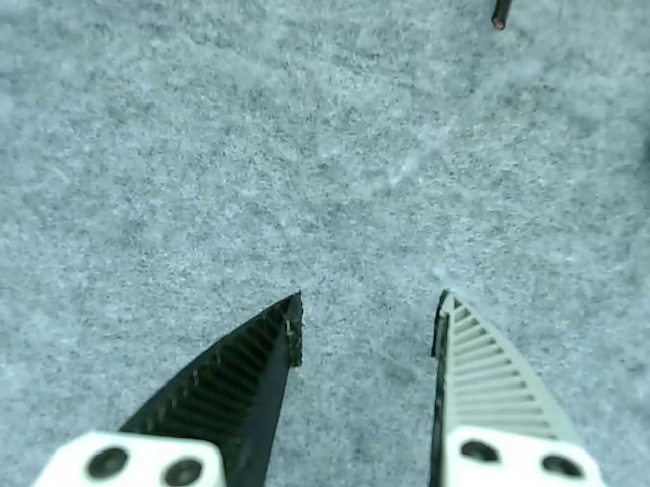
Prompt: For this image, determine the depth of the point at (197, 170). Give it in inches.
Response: From the lens, the point at (197, 170) is about 5.4 inches away.

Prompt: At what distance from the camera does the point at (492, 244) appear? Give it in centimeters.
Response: The point at (492, 244) is at a depth of 14.4 centimeters.

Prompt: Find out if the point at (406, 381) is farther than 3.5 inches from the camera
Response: yes

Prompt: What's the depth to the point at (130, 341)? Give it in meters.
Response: The distance between the lens and the point at (130, 341) is 0.148 meters.

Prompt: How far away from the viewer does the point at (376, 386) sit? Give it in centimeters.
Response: The range from the camera to the point at (376, 386) is 15.2 centimeters.

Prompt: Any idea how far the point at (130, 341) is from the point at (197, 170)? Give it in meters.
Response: Straight-line distance, the point at (130, 341) to the point at (197, 170): 0.059 meters.

